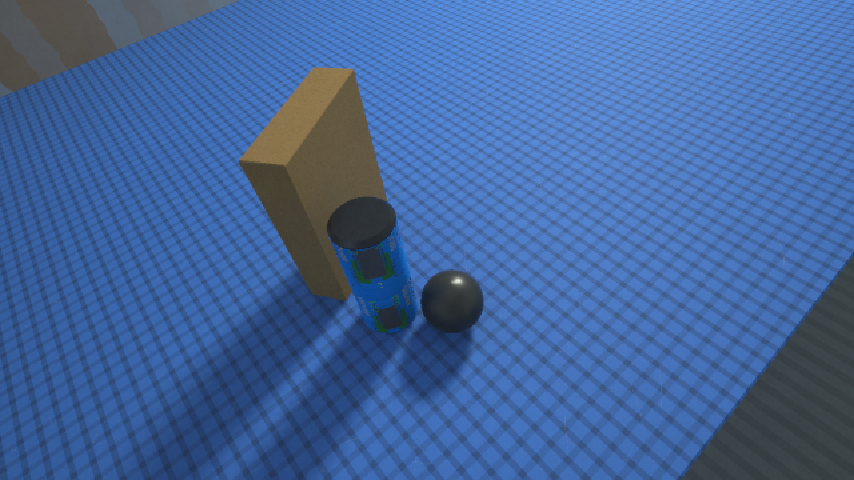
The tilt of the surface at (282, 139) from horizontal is 0 degrees.
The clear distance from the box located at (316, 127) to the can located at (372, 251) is 2.1 centimeters.
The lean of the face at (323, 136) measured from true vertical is 0 degrees.
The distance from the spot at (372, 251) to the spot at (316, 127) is 10.8 centimeters.
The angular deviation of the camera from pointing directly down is 40 degrees.
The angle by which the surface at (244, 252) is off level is 0 degrees.
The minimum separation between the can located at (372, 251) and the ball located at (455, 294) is 0.7 centimeters.
